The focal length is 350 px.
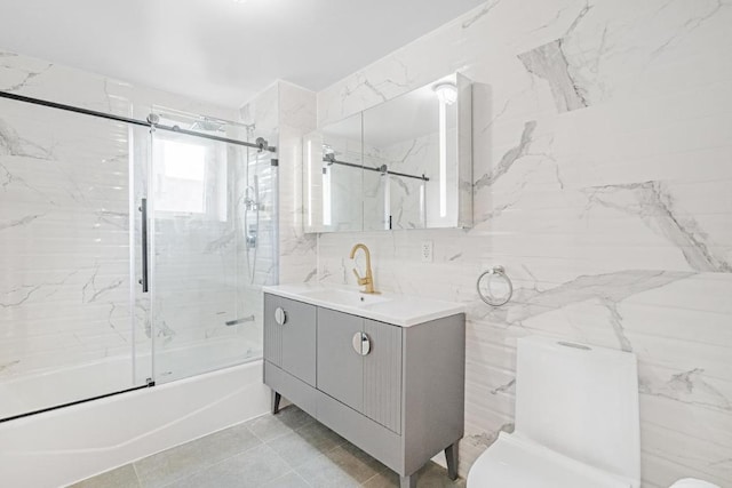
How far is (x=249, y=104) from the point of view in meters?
2.94

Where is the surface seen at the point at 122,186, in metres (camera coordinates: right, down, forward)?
(-1.83, -0.43, 2.62)

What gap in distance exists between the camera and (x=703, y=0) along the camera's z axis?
112 centimetres

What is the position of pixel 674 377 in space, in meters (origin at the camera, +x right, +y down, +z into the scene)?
(1.04, 0.45, 1.17)

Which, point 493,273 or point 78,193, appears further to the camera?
point 78,193

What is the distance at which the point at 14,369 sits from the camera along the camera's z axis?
2.22 metres

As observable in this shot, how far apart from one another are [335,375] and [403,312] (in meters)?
0.53

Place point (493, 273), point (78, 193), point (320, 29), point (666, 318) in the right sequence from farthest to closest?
point (78, 193), point (320, 29), point (493, 273), point (666, 318)

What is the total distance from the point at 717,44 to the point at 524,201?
2.46 ft

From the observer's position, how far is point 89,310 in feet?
8.17

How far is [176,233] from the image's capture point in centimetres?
228

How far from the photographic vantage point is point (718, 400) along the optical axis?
109cm

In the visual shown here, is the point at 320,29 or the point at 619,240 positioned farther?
the point at 320,29

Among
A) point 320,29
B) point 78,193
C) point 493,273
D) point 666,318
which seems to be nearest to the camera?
point 666,318

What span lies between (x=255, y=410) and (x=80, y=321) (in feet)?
4.60

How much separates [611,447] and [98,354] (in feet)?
10.0

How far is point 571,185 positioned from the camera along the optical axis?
1.40m

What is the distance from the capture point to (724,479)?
3.55 feet

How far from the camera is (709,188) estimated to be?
1.11 m

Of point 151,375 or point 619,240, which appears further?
point 151,375

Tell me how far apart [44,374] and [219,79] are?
231 cm

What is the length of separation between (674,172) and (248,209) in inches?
95.3

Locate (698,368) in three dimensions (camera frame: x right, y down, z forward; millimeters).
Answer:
(1075, 403, 1125)
